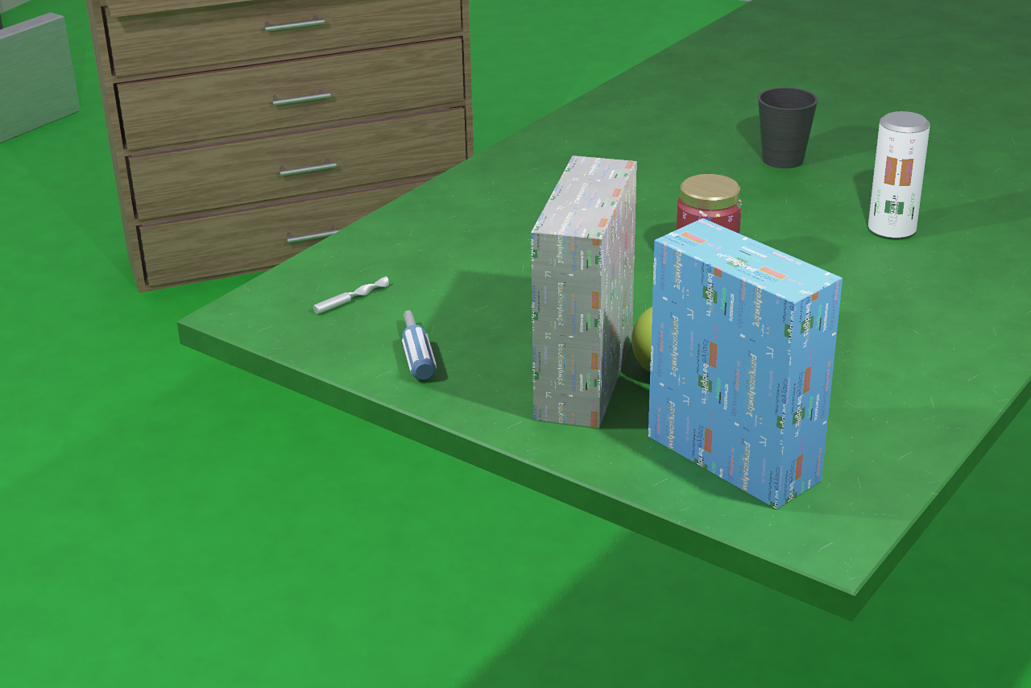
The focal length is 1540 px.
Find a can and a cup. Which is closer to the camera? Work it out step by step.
Can: pixel (898, 175), depth ≈ 167.1 cm
Cup: pixel (785, 125), depth ≈ 184.5 cm
Comparison: 167.1 < 184.5
Closer: can
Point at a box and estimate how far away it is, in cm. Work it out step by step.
Location: (582, 290)
Edges: (578, 425), (584, 157)
Size in the image = sqrt((584 - 578)^2 + (425 - 157)^2) = 268 px
Actual size ≈ 24.9 cm
Depth = focal length * actual size / size in the image = 1540 * 24.9 / 268 = 143.1 cm
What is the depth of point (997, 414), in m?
1.411
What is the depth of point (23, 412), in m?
2.766
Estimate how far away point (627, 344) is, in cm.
150.7
